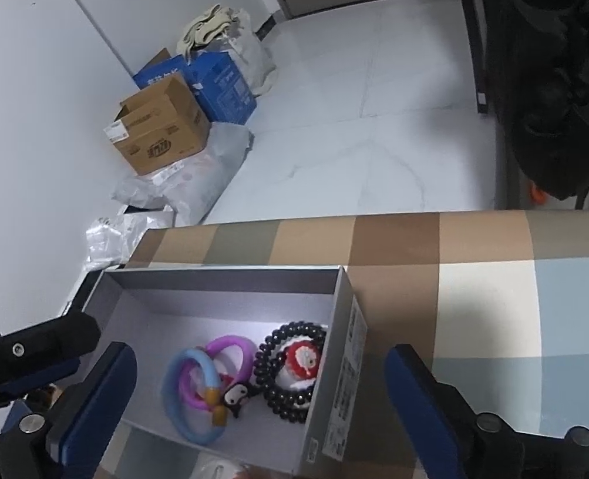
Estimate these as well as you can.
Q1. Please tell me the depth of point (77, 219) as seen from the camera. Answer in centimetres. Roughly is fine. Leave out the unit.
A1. 98

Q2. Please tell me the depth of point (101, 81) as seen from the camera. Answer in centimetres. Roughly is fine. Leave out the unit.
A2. 103

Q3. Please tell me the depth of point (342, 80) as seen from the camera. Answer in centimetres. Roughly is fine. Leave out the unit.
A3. 131

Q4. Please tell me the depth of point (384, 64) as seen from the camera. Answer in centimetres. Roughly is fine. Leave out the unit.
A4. 129

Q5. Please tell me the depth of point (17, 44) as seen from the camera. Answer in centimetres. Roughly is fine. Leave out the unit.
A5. 72

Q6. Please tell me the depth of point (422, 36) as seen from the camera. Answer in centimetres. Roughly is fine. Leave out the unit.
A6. 135

